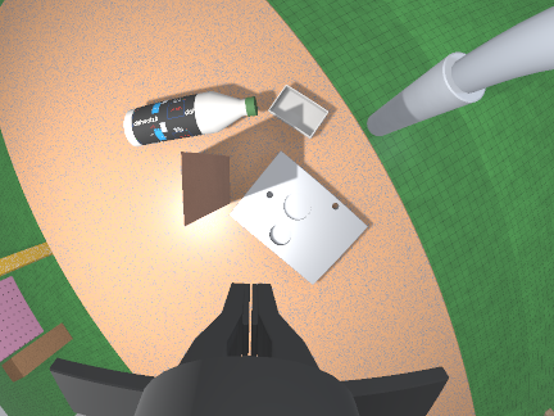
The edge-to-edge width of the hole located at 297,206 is 44 mm.
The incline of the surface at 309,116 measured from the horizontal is 0 degrees.
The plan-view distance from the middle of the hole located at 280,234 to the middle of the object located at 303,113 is 195 mm.
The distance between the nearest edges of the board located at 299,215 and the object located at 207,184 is 12 mm.
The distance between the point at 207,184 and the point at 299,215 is 162 mm.
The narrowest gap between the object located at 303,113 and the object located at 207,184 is 97 mm.
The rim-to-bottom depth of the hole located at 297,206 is 5 mm.
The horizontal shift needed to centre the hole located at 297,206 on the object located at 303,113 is 147 mm.
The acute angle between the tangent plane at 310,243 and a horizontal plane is 0 degrees.
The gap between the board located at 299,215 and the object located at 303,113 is 41 mm.
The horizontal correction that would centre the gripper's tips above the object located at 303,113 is 143 mm.
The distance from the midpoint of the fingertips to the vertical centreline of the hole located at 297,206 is 9 mm.
